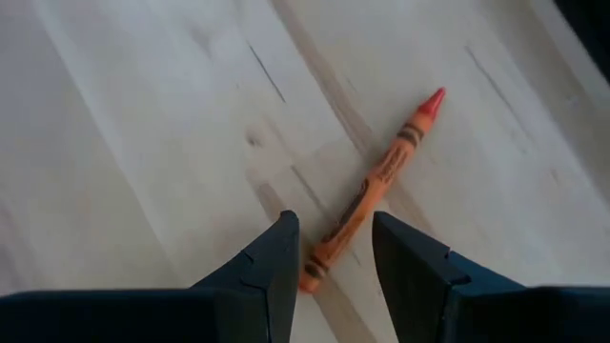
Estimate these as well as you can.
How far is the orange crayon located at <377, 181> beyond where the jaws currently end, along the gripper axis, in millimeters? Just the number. 11
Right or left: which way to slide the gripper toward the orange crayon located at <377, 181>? right
